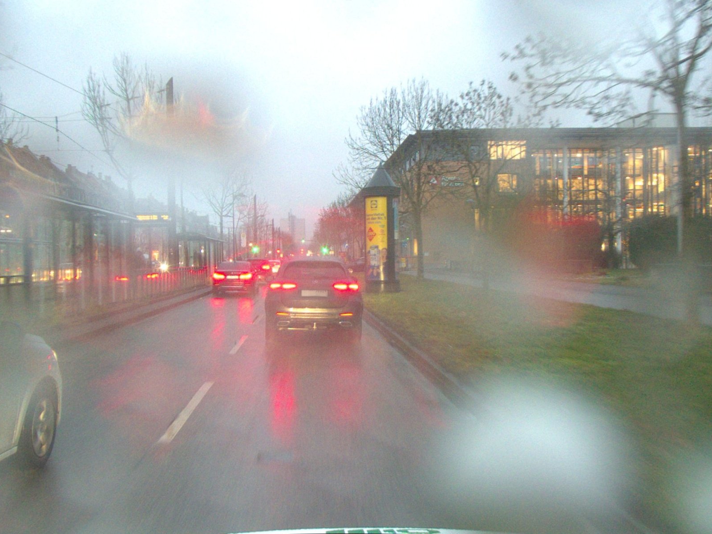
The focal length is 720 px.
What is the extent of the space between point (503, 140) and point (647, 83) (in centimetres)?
1134

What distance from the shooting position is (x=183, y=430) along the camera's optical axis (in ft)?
21.7

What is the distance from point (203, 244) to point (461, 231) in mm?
44238

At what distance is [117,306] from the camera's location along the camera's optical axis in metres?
19.2

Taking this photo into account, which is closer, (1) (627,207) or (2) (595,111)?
(2) (595,111)

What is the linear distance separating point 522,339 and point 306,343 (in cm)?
377

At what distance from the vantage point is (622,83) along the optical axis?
1328 centimetres

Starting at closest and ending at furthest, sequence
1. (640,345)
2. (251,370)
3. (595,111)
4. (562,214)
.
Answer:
(640,345) < (251,370) < (595,111) < (562,214)

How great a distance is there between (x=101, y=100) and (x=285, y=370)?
14.3m

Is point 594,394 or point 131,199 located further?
point 131,199

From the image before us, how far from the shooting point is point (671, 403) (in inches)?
261

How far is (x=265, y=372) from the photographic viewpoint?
41.8 feet

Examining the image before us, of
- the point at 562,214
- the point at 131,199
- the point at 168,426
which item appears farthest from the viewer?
the point at 562,214

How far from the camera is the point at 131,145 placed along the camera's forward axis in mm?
23600

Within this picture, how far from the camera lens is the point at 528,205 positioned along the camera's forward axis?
58752mm

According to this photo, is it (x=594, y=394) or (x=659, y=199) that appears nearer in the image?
(x=594, y=394)

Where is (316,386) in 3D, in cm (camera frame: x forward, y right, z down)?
(1281, -71, 202)

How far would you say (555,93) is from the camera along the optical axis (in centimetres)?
1447

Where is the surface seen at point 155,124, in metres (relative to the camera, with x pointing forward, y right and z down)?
(22.88, -6.43, -4.35)

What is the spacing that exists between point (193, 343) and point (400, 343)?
13.2 feet

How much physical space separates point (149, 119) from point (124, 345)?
1168 centimetres

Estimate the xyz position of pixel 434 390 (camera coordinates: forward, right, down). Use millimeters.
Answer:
(8611, 944, 1409)

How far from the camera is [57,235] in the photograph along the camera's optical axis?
1451cm
